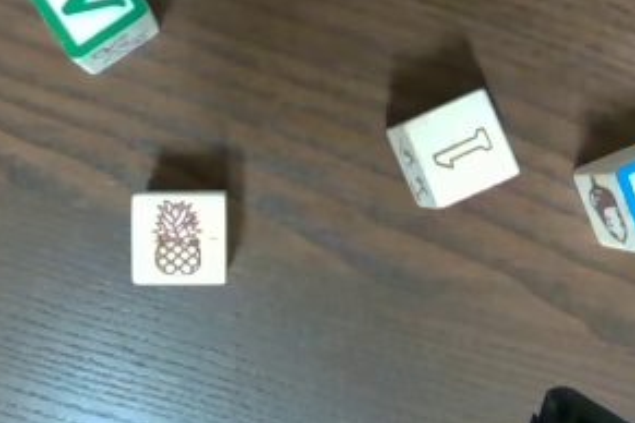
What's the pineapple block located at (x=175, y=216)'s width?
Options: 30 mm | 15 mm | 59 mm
30 mm
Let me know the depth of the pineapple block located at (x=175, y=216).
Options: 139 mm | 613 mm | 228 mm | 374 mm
228 mm
